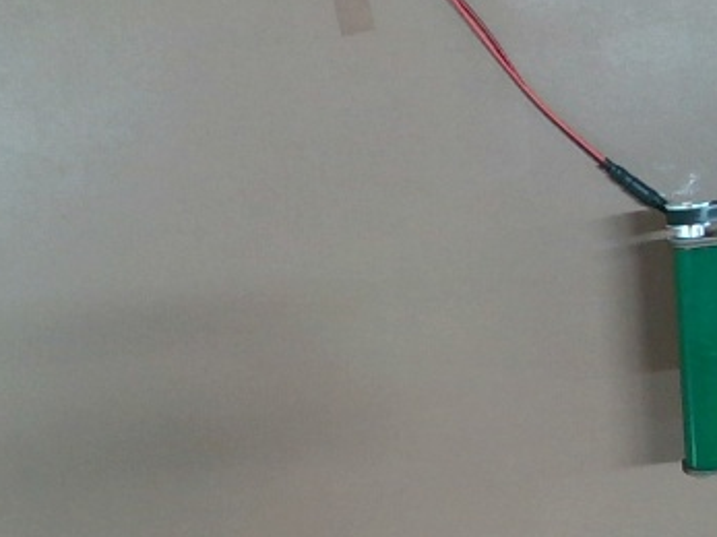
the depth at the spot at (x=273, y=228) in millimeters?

approx. 576 mm

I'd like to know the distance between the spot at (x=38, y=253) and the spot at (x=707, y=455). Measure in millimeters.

approx. 487 mm

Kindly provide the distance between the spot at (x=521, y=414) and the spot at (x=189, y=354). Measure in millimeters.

approx. 250 mm

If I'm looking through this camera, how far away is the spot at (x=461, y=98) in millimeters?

approx. 551 mm

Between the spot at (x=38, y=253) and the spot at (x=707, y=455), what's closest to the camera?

the spot at (x=707, y=455)

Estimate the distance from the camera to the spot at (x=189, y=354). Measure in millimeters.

approx. 597 mm

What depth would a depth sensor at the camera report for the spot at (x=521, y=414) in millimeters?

approx. 584 mm

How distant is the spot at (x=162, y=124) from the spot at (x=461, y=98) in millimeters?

approx. 210 mm

